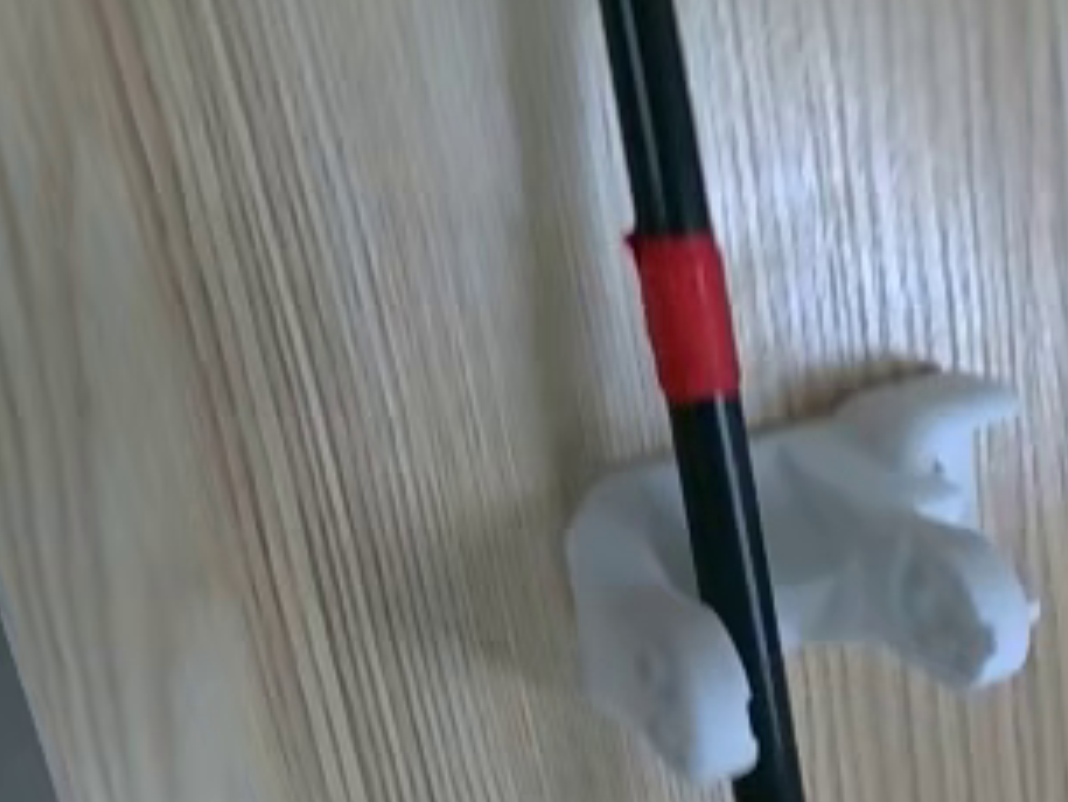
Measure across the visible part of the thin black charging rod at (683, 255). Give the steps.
True span ≈ 1.3 cm
Endpoints: (635, 264), (718, 250)
Span in the image = √((718 - 635)² + (264 - 250)²) = 84 px
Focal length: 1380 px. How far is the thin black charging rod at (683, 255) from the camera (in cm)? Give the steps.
Depth = focal length · true span / span in the image = 1380 · 1.3 / 84 = 21.4 cm
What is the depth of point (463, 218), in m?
0.223
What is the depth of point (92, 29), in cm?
19.8
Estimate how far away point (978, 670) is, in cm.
20.2
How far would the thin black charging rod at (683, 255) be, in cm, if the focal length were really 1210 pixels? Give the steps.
Depth = focal length · true span / span in the image = 1210 · 1.3 / 84 = 18.7 cm
